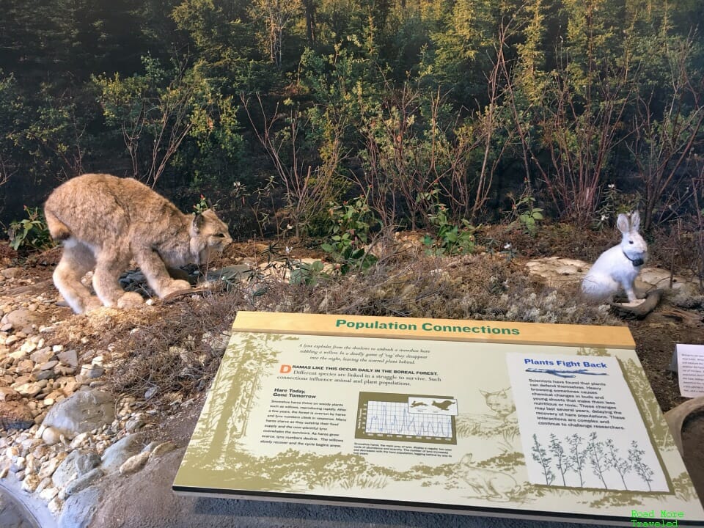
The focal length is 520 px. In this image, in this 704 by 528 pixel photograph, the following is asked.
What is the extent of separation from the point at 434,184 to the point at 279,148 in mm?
1699

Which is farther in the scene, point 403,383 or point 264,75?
point 264,75

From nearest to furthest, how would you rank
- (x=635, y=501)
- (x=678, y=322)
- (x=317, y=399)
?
(x=635, y=501) < (x=317, y=399) < (x=678, y=322)

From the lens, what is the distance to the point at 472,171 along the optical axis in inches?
219

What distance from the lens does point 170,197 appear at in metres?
5.59

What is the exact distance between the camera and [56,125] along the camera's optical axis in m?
5.34

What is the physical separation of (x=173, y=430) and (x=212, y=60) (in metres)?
3.91

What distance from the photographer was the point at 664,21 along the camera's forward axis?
505 cm

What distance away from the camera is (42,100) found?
207 inches

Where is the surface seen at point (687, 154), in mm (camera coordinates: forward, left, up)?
(4969, -3192, 1043)

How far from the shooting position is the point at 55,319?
4.30 meters

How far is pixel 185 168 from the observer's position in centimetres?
558

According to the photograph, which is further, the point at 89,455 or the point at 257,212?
the point at 257,212

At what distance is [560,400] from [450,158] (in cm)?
365

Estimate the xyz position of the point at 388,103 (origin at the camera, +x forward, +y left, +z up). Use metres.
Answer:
(5.52, -0.38, 1.70)

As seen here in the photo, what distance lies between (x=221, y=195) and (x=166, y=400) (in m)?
2.82

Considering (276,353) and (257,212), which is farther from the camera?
(257,212)

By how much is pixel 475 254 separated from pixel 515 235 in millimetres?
638

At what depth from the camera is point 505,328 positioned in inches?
104

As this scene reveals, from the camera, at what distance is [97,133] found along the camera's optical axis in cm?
539

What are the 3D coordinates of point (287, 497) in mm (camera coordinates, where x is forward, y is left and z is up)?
(2045, 254, -915)

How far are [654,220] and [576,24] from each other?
2.09 metres

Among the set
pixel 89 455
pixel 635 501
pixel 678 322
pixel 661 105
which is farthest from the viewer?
pixel 661 105
